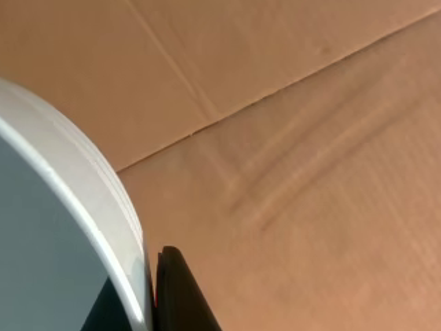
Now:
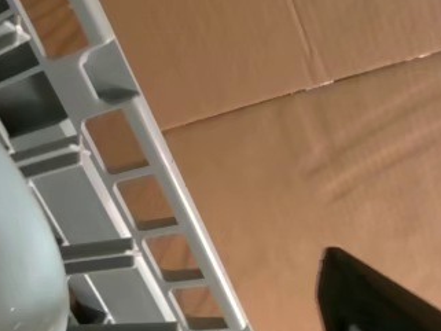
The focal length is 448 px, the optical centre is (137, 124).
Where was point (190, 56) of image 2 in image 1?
[86, 116]
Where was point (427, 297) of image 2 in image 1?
[381, 310]
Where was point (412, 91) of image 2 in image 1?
[303, 113]
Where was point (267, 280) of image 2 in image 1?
[224, 318]
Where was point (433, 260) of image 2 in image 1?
[375, 273]
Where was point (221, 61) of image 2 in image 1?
[116, 115]
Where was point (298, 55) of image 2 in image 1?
[186, 98]
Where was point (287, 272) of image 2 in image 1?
[241, 307]
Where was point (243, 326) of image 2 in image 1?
out of view
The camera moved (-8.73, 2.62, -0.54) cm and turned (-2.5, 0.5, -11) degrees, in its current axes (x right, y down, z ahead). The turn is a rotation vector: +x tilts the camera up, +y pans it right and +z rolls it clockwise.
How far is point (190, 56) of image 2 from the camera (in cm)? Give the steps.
Same point in image 1: (86, 116)
Lens distortion: small
With the camera's turn undone = (86, 116) rotated by (2.5, -0.5, 11) degrees = (86, 87)
Shift in x = 86 - 190 = -104 px
Pixels from centre = 86 - 137 = -51 px
Depth = (focal length * move right - pixels from centre * move ahead) / shift = (448 * (-8.73) - (-51) * (-0.54)) / (-104) = (-3911.04 - 27.54) / (-104) = -3938.58 / (-104) = 37.9 cm
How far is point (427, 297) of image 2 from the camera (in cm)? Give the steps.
Same point in image 1: (381, 310)
Lens distortion: too large to triangulate
Estimated depth ~ 40.3 cm
